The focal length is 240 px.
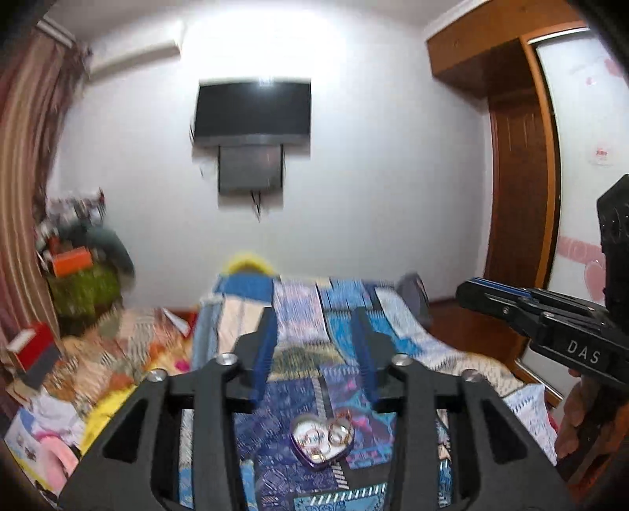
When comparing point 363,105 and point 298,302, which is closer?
point 298,302

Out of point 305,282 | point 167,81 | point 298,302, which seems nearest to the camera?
point 298,302

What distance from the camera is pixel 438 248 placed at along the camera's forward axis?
183.5 cm

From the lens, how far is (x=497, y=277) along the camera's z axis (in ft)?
5.669

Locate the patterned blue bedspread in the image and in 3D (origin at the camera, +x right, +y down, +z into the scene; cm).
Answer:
[303,315], at (-4.2, 20.6, 79.2)

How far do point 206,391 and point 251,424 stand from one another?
0.357m

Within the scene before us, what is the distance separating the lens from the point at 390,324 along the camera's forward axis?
0.793 meters

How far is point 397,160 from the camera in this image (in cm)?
158.7

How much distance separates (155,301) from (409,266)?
194.6cm

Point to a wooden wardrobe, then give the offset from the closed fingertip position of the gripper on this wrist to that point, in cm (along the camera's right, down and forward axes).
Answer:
(519,220), offset (168.8, -30.7, 133.1)

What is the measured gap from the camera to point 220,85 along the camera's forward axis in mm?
1162

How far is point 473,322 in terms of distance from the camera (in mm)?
1678

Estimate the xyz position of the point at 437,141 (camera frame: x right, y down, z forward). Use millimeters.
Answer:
(974, -897, 1614)

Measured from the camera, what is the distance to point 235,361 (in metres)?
0.074

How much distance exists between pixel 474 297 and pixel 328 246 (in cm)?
150.7

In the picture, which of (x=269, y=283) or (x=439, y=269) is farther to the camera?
(x=439, y=269)

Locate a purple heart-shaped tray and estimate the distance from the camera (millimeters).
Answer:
(321, 439), 290 millimeters

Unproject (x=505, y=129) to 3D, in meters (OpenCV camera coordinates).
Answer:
(1.690, -1.108, 1.433)

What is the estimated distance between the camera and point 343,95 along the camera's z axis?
1.400 m

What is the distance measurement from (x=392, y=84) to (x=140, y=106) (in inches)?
72.65
